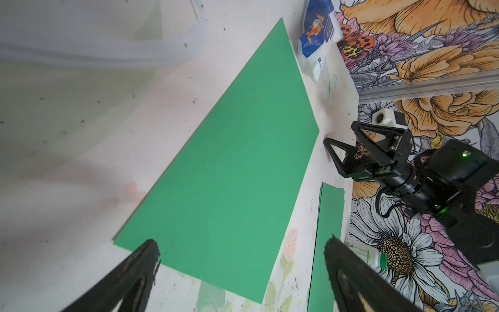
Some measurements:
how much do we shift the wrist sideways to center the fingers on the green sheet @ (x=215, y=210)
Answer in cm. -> 3 centimetres to the left, more or less.
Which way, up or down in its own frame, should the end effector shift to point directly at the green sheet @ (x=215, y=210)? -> Shift down.
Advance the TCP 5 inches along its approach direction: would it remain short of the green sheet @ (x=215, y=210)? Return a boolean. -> False
